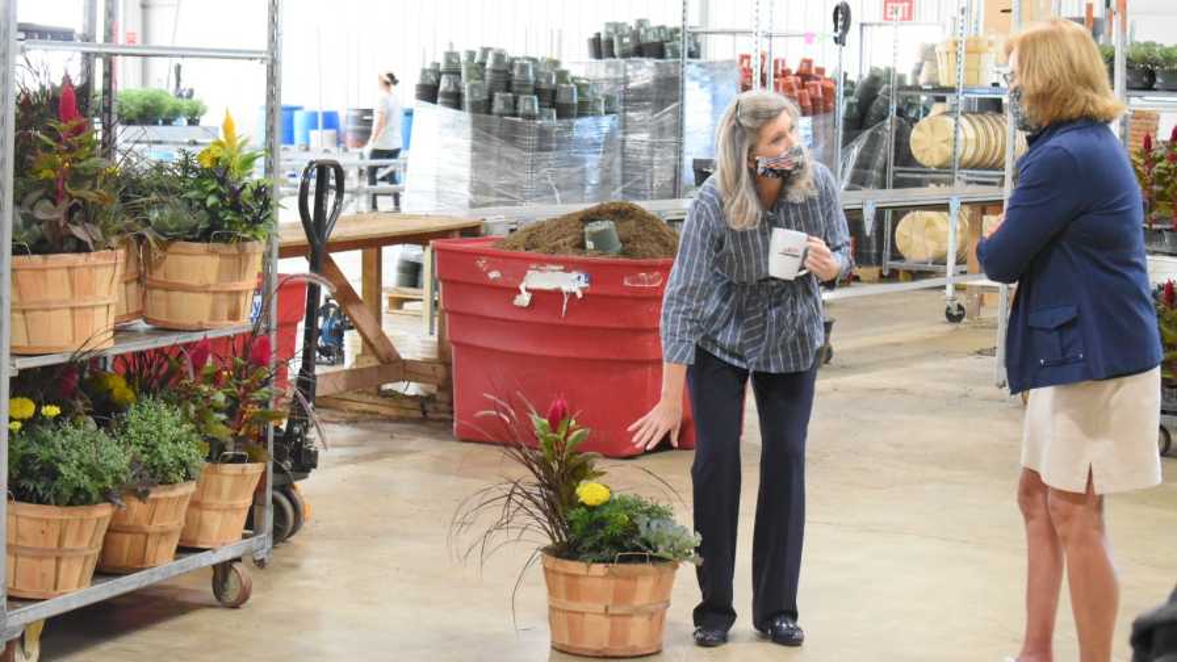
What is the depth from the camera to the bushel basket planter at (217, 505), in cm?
416.4
